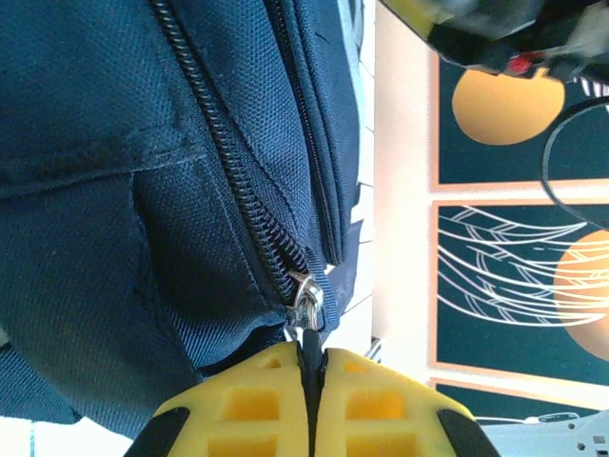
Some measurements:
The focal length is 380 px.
Question: How far does the surface at (x=424, y=334) lie from the point of view of this shot? Measure in mm. A rough figure will do.
Answer: 751

Question: If you measured straight from the surface at (x=512, y=281) to the surface at (x=358, y=395) with a ruler, what would you get? Measure in mm. A rough figure will do.
Answer: 723

Question: I'd like the distance from the camera to the surface at (x=387, y=158). Measure in mm. A rough figure will do.
Answer: 767

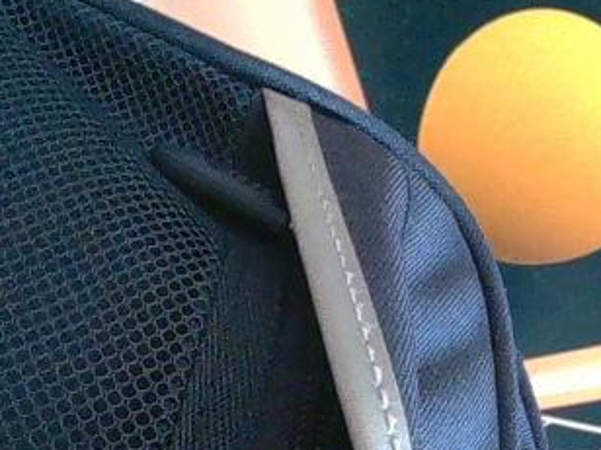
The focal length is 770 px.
Question: How far does the grey-white strip at (x=344, y=339) lie from the point of view of this shot? Measure in mm. A rough figure will do.
Answer: 96

Question: If you measured straight from the grey-white strip at (x=344, y=339) to the surface at (x=592, y=209) with a ruler, what would you get? Measure in mm. A rough figure will do.
Answer: 485

Question: I'd like the distance from the camera to the surface at (x=572, y=8). Measure in mm. A rough figure will do.
Answer: 522

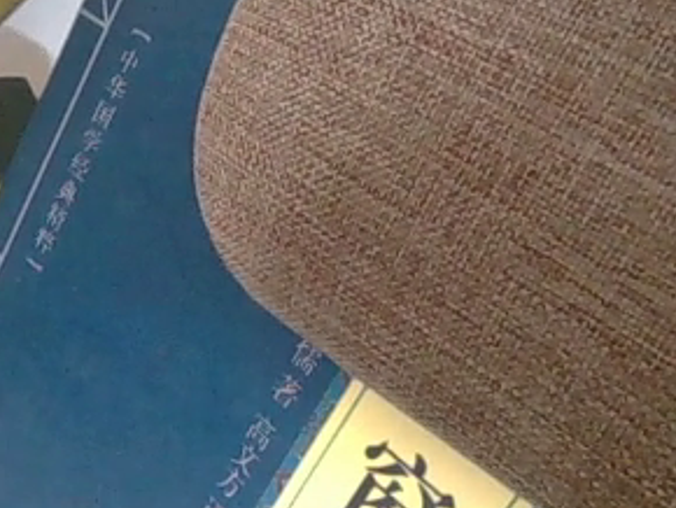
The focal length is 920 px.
Question: How far does the surface at (x=651, y=276) lie from the point of view of this shot? Measure in mm. A rough figure will do.
Answer: 90

Question: If you measured straight from the blue book at (x=47, y=453) to the surface at (x=530, y=152) with a ruler, what would you get? Measure in mm. A rough figure will do.
Answer: 107

Question: I'd like the distance from the camera to the blue book at (x=47, y=453). Measure in mm. A rough figure will do.
Answer: 162

